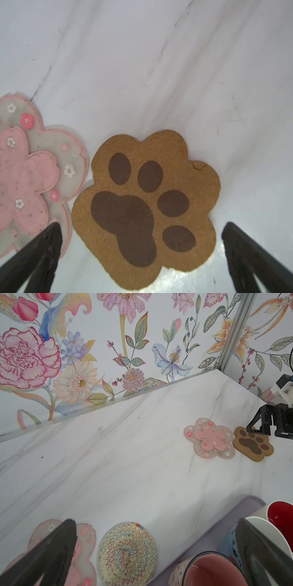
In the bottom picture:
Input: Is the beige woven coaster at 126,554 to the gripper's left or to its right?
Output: Left.
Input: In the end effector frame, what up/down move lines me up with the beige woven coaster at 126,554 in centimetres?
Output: 23.2 cm down.
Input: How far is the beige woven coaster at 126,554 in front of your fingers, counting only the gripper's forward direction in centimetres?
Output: 11.9 cm.
